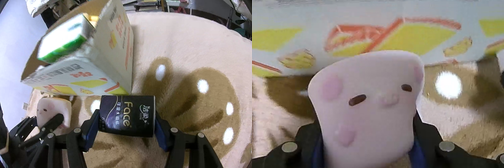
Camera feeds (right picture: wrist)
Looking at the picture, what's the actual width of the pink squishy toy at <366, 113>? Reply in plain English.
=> Width-wise, the pink squishy toy at <366, 113> comes in at 44 mm.
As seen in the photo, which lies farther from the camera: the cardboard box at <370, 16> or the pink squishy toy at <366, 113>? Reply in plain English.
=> Of the cardboard box at <370, 16> and the pink squishy toy at <366, 113>, the more distant from the viewpoint is the cardboard box.
